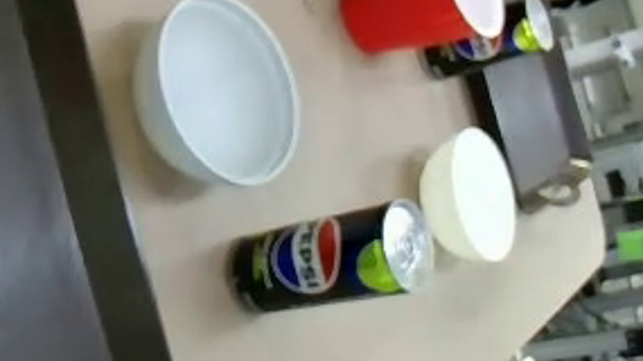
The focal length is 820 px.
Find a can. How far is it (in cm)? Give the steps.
Location: (368, 251)
Opposite edges: (325, 218), (337, 300)
Size in the image = √((337 - 325)² + (300 - 218)²) = 83 px
True size ≈ 4.7 cm
Depth = focal length · true size / size in the image = 820 · 4.7 / 83 = 46.4 cm
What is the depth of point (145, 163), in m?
0.471
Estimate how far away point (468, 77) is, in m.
0.835
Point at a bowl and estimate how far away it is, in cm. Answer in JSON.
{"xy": [217, 100], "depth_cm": 50.5}
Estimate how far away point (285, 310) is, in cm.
54.0
